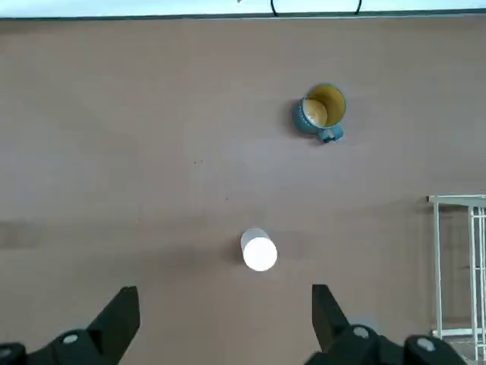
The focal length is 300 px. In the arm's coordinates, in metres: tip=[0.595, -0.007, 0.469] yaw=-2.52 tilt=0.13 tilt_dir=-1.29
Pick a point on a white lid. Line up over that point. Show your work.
White lid: pixel (260, 254)
Going straight down, the gripper lands at: (231, 212)
Offset right in the picture ≈ 0.049 m
Offset up in the picture ≈ -0.060 m
Picture right, in the arm's axes = (cos(yaw), sin(yaw)) = (cos(-2.52), sin(-2.52)) = (-0.813, -0.582)
Picture up, in the arm's axes = (-sin(yaw), cos(yaw)) = (0.582, -0.813)
Move = offset right × picture right + offset up × picture up = 0.049 × (-0.813, -0.582) + (-0.060) × (0.582, -0.813) = (-0.075, 0.020) m
Target = tip + move = (0.595, -0.007) + (-0.075, 0.020) = (0.520, 0.013) m
Distance to move = √((-0.075)² + 0.020²) = 0.078 m
Lined up before moving (within 0.02 m)? 0.078 ≥ 0.02, so no
